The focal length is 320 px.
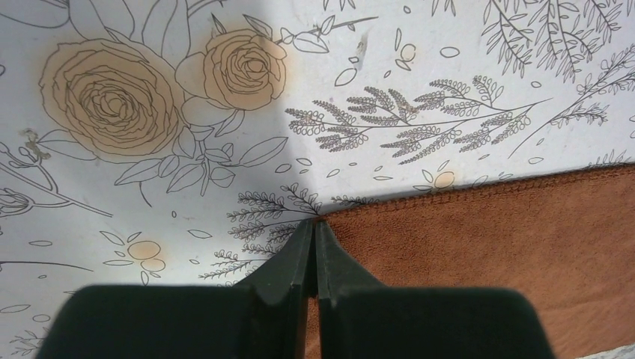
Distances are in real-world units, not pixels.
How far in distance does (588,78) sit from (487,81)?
52 mm

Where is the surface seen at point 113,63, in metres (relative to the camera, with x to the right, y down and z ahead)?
(-0.060, -0.035, 0.093)

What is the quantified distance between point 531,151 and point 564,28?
2.28 inches

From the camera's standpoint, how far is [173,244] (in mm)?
139

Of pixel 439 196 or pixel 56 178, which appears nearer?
pixel 56 178

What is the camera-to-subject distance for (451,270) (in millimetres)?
194

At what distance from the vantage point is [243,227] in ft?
0.468

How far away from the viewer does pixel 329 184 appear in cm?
14.0

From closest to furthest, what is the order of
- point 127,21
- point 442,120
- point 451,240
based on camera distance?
point 127,21 → point 442,120 → point 451,240

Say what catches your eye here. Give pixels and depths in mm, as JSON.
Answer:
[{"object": "towel", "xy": [487, 238], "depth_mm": 187}]

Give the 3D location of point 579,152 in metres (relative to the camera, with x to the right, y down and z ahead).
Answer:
(0.137, -0.016, 0.168)

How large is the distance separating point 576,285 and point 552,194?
0.106 metres

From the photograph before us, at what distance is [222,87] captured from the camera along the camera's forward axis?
10.5 cm

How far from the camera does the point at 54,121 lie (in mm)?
99

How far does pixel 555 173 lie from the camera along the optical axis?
174 mm

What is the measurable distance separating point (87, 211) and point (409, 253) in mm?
151

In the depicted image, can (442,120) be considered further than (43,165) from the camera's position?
Yes

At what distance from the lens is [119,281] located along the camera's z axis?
14.4 centimetres
